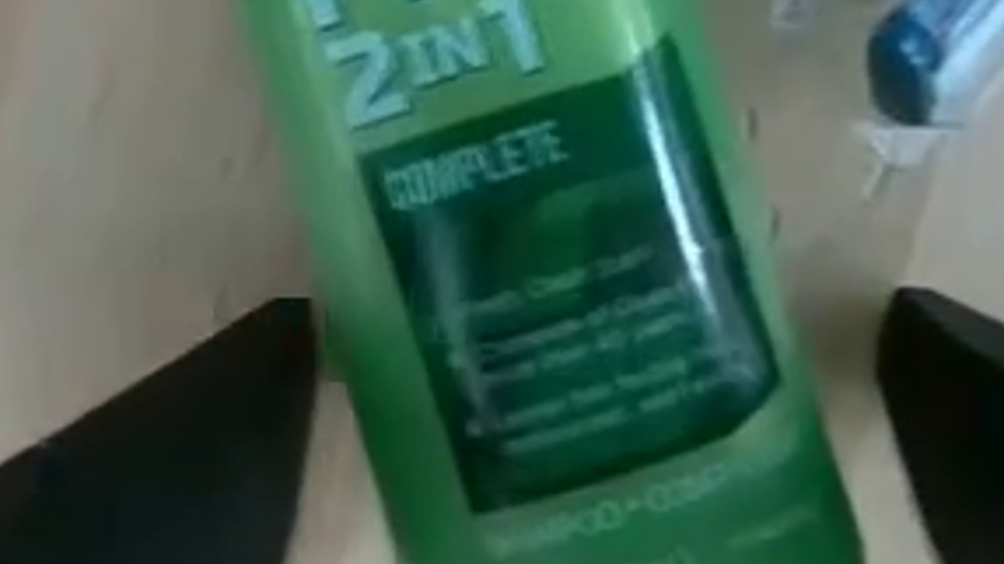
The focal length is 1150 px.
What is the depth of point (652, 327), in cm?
7.9
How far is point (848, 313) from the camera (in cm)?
10.5
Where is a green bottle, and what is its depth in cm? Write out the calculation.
Location: (571, 366)
Opposite edges: (291, 158), (700, 36)
Span in pixels = √((700 - 291)² + (158 - 36)²) = 427 px
Real span ≈ 3.1 cm
Depth = focal length × real span / span in pixels = 1150 × 3.1 / 427 = 8.3 cm
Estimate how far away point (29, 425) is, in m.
0.108
